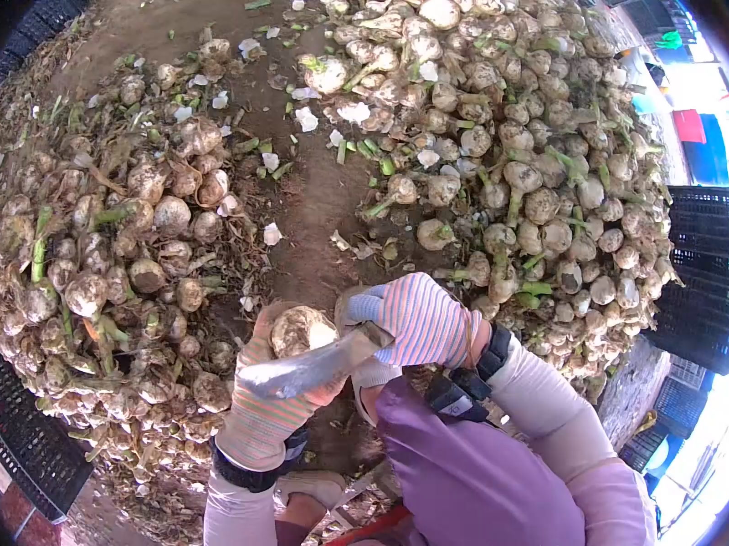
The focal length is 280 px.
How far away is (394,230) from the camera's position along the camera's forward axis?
43.9 centimetres

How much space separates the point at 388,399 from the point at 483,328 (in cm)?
12.5

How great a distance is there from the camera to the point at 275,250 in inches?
16.17

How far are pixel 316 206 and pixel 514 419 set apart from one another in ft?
1.292

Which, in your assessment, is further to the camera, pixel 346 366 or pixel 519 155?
pixel 519 155

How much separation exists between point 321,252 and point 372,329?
22.2cm

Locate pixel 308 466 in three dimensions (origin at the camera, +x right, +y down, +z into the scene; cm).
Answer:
(-11.1, 38.9, 45.7)

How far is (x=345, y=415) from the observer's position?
17.99 inches

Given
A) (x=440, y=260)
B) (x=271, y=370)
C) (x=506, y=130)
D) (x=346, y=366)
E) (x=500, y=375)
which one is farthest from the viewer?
(x=440, y=260)

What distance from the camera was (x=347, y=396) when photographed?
0.453m

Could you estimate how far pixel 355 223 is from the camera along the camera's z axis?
432 mm

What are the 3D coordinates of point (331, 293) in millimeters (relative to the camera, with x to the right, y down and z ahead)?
(-51, 32, 435)

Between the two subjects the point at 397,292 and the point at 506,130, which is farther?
the point at 506,130

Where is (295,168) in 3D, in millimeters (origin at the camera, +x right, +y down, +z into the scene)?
(-105, -162, 402)

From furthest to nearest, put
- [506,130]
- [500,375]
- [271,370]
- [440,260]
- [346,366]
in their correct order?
1. [440,260]
2. [506,130]
3. [500,375]
4. [346,366]
5. [271,370]

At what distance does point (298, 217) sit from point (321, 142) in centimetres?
12.7

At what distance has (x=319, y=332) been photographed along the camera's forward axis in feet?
0.695

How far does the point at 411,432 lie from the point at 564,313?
35.2 centimetres

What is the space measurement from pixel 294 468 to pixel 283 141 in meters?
0.606

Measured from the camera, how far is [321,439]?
1.500 feet

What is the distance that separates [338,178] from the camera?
41.8 centimetres

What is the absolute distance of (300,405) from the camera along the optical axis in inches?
7.74
